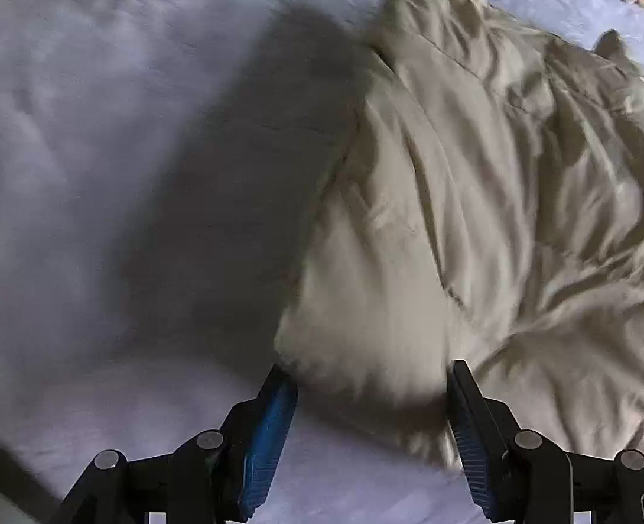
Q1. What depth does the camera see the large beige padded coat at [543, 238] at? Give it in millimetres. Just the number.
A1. 174

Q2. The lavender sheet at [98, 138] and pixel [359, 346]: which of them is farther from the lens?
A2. lavender sheet at [98, 138]

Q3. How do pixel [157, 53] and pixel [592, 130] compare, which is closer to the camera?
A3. pixel [592, 130]

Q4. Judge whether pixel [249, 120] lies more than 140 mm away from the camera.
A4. yes

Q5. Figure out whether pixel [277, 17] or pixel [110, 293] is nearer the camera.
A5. pixel [110, 293]

